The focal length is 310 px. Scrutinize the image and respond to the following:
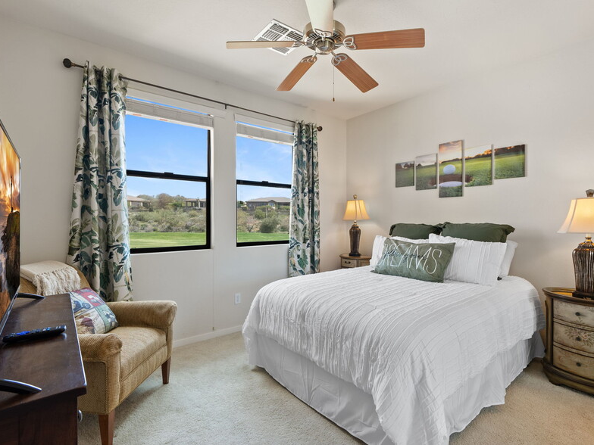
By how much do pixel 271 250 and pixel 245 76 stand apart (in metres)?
1.93

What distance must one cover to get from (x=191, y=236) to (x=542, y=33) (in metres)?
3.55

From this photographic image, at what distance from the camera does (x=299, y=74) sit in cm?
228

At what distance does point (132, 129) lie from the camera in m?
2.93

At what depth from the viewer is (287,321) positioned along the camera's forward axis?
2.08m

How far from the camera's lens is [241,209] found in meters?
3.61

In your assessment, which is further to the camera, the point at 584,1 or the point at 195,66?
the point at 195,66

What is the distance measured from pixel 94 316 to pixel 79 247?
0.79m

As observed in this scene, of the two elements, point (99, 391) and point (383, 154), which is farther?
point (383, 154)

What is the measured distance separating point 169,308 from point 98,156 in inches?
56.6

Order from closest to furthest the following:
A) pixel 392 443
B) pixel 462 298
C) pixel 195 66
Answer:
pixel 392 443 < pixel 462 298 < pixel 195 66

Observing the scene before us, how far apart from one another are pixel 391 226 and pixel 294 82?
203 cm

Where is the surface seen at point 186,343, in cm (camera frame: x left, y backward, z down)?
(109, -305, 120)

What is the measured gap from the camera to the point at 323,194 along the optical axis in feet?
13.8

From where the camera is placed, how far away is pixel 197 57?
2.78 m

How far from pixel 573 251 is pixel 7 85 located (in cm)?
433

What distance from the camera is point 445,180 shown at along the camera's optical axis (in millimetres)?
3291

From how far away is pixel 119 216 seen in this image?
261 centimetres

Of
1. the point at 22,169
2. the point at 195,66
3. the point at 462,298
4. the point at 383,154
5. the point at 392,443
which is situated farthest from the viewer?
the point at 383,154

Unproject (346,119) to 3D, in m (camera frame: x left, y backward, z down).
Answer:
(-0.73, -4.46, -1.51)

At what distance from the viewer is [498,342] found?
183 centimetres

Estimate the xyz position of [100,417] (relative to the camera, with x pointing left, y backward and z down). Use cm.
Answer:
(102, -161, 101)

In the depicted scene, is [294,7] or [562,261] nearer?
[294,7]
